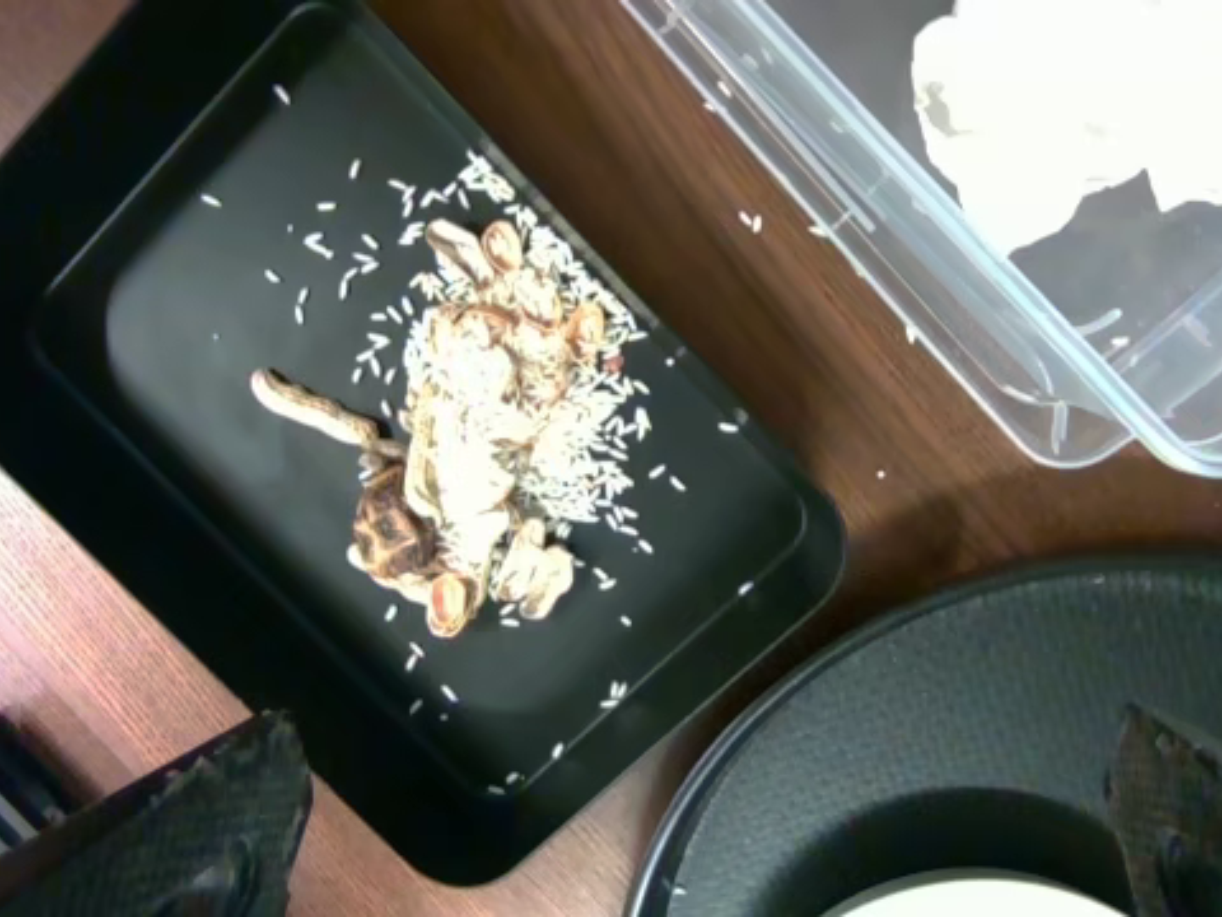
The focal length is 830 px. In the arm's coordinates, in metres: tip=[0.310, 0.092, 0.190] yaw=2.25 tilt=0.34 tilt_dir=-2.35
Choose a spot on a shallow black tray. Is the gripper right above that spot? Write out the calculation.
Shallow black tray: pixel (92, 314)
Where the gripper would land: (735, 493)
Offset right in the image ≈ -0.230 m
Offset up in the image ≈ 0.059 m
Image right, in the arm's axes = (cos(yaw), sin(yaw)) = (cos(2.25), sin(2.25)) = (-0.628, 0.778)
Image up, in the arm's axes = (-sin(yaw), cos(yaw)) = (-0.778, -0.628)
Move = offset right × image right + offset up × image up = -0.230 × (-0.628, 0.778) + 0.059 × (-0.778, -0.628) = (0.099, -0.216) m
New position = tip + move = (0.310, 0.092) + (0.099, -0.216) = (0.409, -0.124) m
Distance to move = √(0.099² + (-0.216)²) = 0.238 m
Lined up (within 0.02 m)? 0.238 ≥ 0.02, so no
